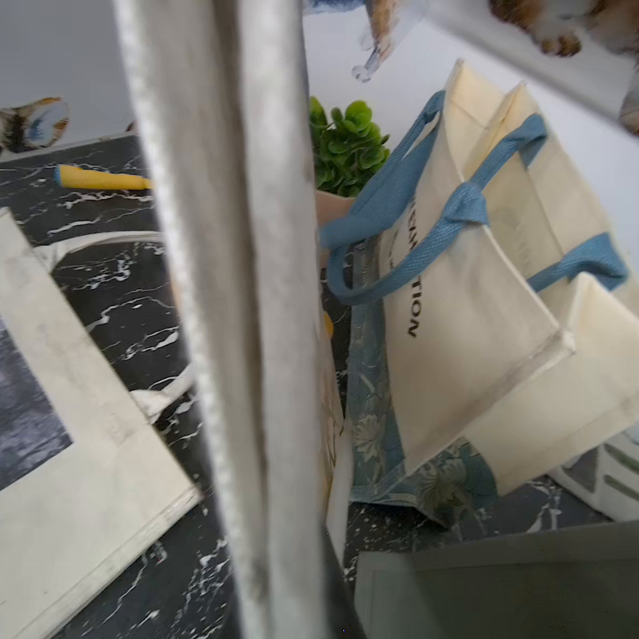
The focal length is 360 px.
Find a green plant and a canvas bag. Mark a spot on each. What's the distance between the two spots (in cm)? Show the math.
Green plant: pixel (348, 140), depth ≈ 37.7 cm
Canvas bag: pixel (515, 353), depth ≈ 17.2 cm
Difference across the image ≈ 20.0 cm
Depth difference = 37.7 − 17.2 = 20.5 cm
Straight-line distance = √(difference across the image² + depth difference²) = √(20.0² + 20.5²) = 28.6 cm
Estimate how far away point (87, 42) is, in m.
0.507
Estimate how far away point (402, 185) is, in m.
0.337
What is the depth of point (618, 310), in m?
0.166
